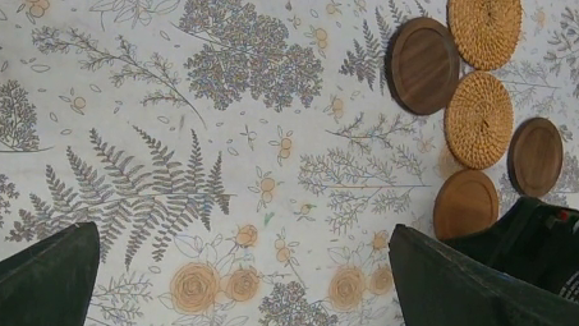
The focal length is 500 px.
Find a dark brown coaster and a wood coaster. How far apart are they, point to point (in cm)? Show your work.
Dark brown coaster: pixel (465, 210), depth: about 50.8 cm
Wood coaster: pixel (426, 65), depth: about 46.5 cm
Difference across the image: about 14.8 cm
Depth difference = 50.8 - 46.5 = 4.3 cm
Total distance = sqrt(difference across the image^2 + depth difference^2) = sqrt(14.8^2 + 4.3^2) = 15.4 cm
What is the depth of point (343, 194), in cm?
44.0
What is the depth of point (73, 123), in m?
0.332
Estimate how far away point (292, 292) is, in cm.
42.4
